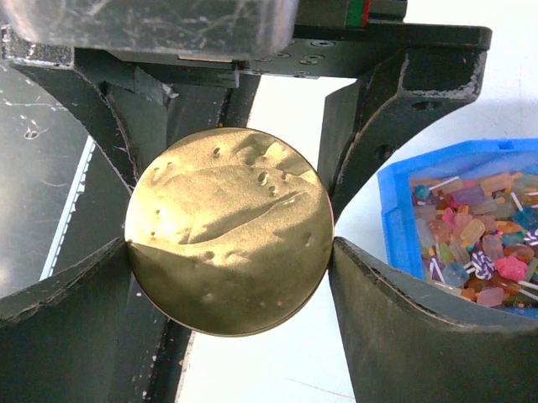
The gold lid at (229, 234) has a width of 8 cm.
